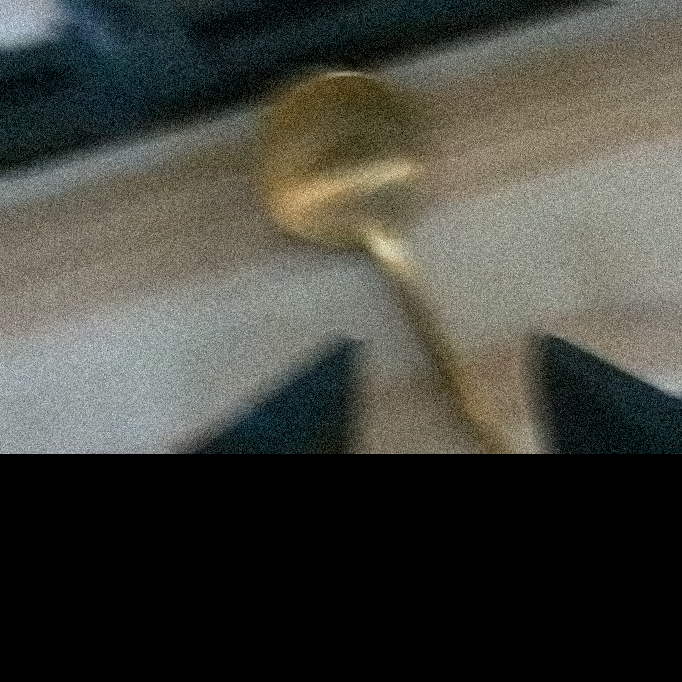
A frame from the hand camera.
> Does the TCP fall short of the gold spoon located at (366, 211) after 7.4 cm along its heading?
no
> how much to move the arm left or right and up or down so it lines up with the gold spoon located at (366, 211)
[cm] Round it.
Go 2 cm left and 2 cm up.
